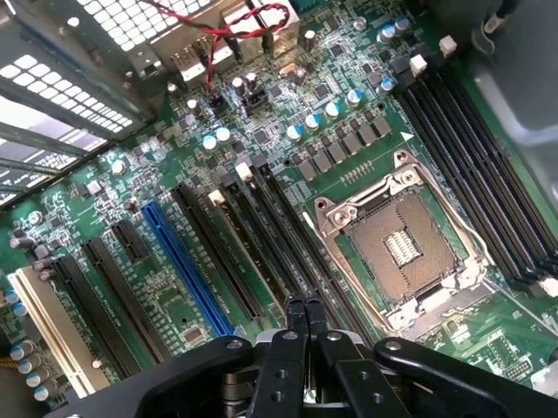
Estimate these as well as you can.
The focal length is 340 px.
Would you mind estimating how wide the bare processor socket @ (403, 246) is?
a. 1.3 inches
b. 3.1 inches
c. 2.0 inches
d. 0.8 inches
b.
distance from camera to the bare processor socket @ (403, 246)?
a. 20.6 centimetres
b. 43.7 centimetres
a.
